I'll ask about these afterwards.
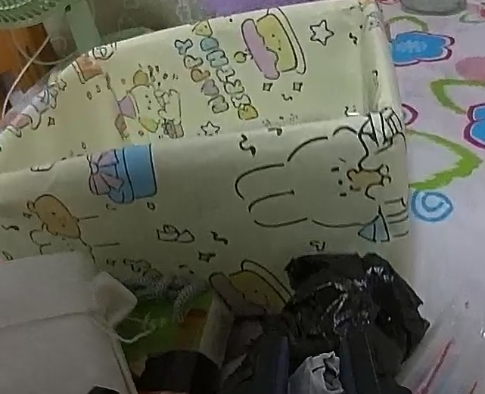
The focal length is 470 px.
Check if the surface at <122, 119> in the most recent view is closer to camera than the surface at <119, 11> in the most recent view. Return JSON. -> {"answer": true}
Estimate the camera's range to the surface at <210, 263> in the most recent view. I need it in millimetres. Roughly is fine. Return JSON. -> {"answer_mm": 189}
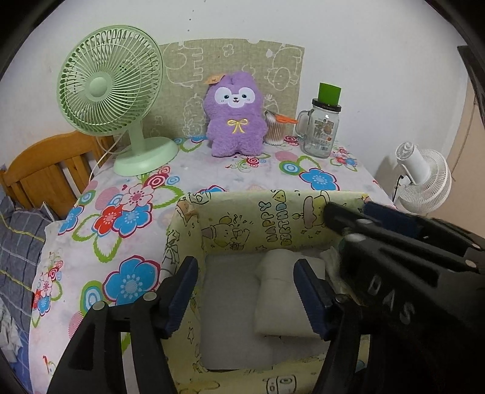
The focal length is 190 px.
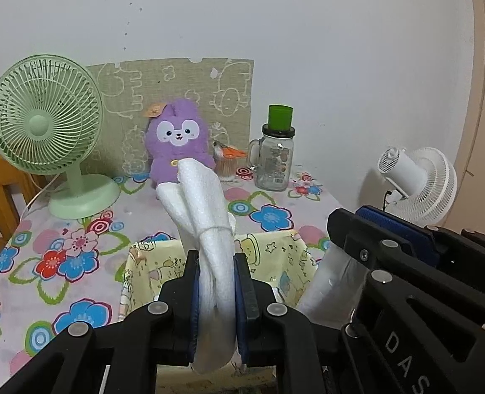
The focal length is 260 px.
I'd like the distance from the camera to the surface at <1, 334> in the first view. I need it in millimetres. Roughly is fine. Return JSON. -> {"answer_mm": 146}
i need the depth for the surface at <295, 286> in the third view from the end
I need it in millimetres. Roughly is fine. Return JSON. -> {"answer_mm": 174}
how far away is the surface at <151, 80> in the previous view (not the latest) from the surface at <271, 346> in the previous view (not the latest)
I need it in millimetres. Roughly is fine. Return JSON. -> {"answer_mm": 405}
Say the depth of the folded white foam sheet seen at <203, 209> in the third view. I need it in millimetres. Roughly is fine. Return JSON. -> {"answer_mm": 98}
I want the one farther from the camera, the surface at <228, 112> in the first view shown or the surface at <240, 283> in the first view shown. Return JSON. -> {"answer": "surface at <228, 112> in the first view shown"}
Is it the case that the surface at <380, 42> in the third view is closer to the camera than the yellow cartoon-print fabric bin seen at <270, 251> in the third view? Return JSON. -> {"answer": false}
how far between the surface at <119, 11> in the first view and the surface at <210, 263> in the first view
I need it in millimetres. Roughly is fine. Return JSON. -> {"answer_mm": 622}
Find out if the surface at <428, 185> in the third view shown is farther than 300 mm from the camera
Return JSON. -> {"answer": true}
